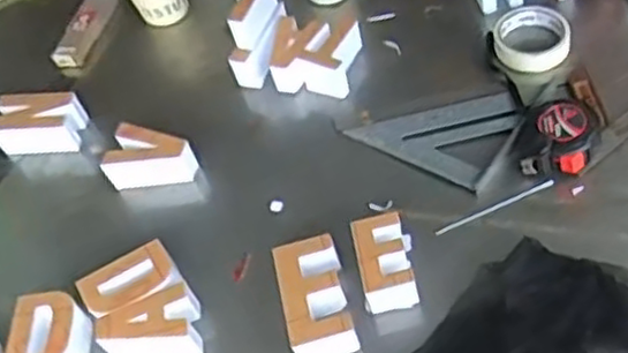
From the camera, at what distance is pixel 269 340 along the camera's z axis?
752 mm

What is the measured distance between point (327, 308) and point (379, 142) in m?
0.215

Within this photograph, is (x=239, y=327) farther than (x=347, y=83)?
No

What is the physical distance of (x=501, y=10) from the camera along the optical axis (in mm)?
943

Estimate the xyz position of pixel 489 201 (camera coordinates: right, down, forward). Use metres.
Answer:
(0.185, 0.026, 0.790)

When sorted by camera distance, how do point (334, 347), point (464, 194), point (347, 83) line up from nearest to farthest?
point (334, 347)
point (464, 194)
point (347, 83)

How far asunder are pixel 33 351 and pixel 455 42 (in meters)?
0.562

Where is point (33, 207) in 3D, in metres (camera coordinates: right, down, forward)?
(-0.295, 0.035, 0.916)

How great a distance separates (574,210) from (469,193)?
11.4cm

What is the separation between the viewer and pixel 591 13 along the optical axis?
92.4cm

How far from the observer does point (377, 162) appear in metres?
0.848

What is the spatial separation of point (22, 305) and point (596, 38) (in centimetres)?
70.0

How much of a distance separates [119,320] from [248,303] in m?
0.116

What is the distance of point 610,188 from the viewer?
770 mm

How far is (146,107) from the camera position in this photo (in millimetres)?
988

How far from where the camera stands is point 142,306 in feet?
2.451

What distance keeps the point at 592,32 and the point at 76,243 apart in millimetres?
659

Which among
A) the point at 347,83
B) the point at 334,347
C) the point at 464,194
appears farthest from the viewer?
the point at 347,83

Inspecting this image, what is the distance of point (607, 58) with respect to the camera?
924 millimetres

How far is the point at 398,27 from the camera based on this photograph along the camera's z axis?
97.7 cm

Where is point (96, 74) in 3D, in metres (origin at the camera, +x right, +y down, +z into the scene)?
(-0.260, -0.125, 1.034)

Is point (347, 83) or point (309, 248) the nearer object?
point (309, 248)
